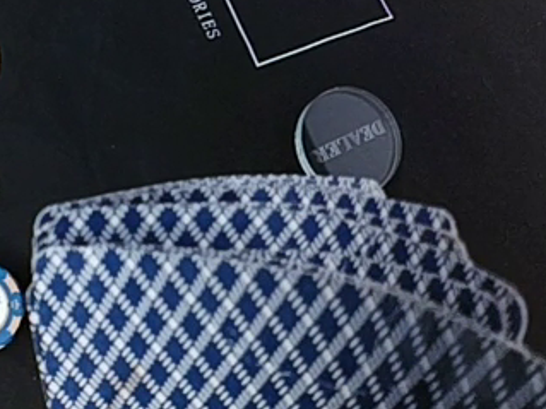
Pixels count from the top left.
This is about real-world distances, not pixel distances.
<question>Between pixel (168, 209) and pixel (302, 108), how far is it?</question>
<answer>My estimate is 252 millimetres.</answer>
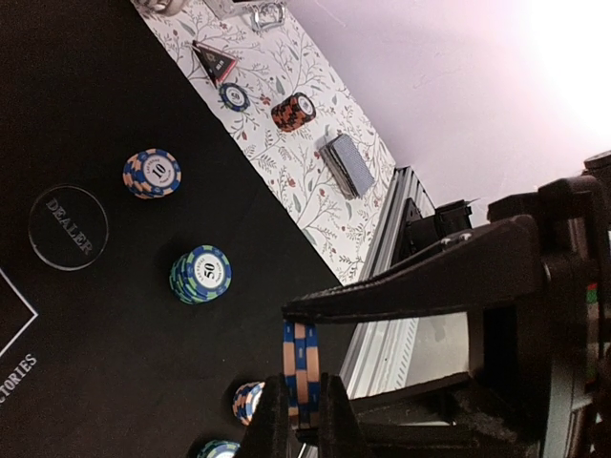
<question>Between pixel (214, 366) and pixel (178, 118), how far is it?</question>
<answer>My estimate is 225 millimetres.</answer>
